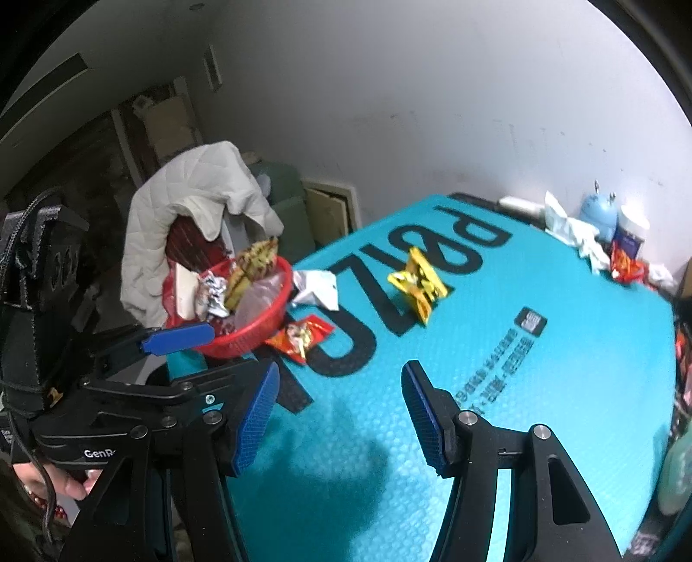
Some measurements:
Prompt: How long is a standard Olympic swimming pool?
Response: An Olympic swimming pool is 50 metres long.

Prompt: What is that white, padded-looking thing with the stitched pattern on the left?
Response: It looks like a white quilted jacket or cover draped over something.

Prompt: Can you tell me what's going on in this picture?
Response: A black gripper with blue pads reaches over a teal-covered surface with a few shiny packets on it and a red basket full of items beside them, in a cluttered room.

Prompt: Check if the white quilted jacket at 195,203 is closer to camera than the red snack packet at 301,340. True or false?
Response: False

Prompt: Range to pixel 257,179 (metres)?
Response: 1.147

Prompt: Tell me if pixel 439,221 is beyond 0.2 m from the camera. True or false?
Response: True

